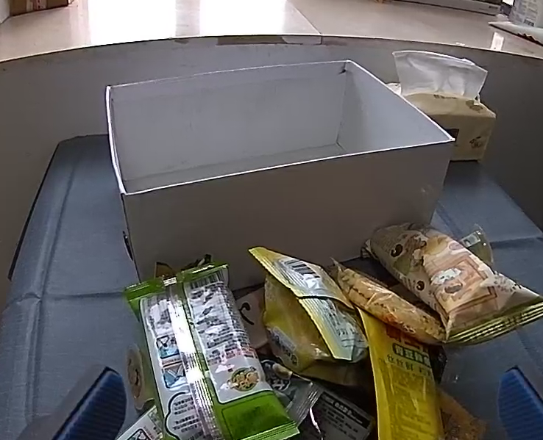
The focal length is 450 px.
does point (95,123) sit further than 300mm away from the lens yes
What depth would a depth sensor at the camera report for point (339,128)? 572mm
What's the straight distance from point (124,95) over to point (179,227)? 205mm
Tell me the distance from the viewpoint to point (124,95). 451mm
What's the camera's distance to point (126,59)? 550mm
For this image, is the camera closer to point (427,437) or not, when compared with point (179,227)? yes
